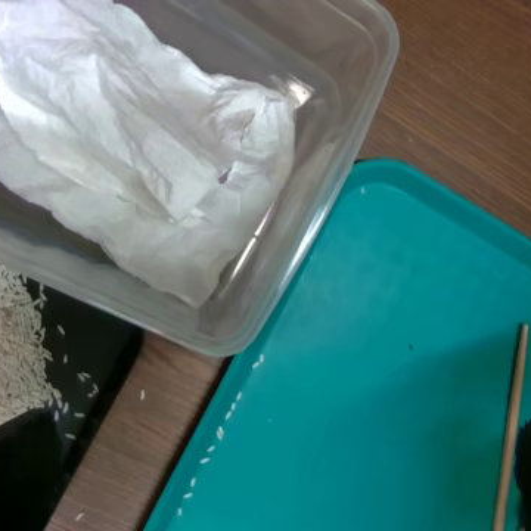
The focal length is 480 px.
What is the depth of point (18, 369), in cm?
29.7
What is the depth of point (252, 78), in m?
0.31
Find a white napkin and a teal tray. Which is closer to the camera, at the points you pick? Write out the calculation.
White napkin: at (136, 142), depth ≈ 24.9 cm
Teal tray: at (356, 410), depth ≈ 34.4 cm
Comparison: 24.9 < 34.4
Closer to the camera: white napkin
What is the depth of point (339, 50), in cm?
27.5
